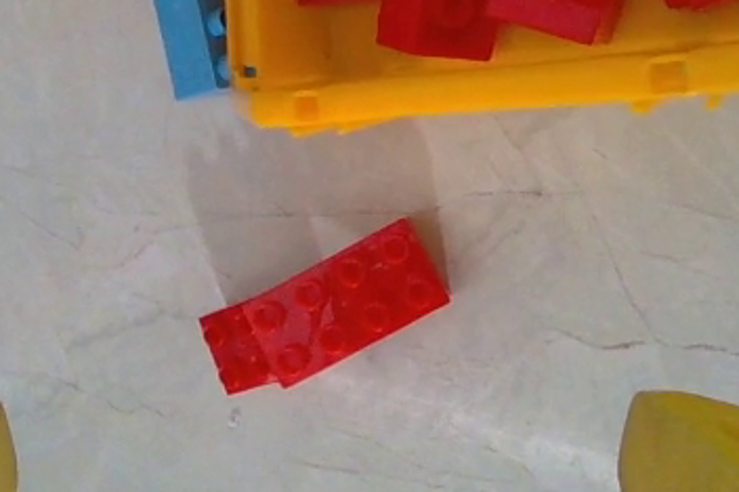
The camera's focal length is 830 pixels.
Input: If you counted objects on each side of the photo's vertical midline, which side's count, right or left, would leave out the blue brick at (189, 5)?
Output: right
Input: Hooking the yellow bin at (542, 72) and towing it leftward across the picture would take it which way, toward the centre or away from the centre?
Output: toward the centre
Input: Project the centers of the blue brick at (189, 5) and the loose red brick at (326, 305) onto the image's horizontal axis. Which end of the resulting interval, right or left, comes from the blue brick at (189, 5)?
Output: left
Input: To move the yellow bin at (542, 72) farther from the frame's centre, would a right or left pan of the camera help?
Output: left
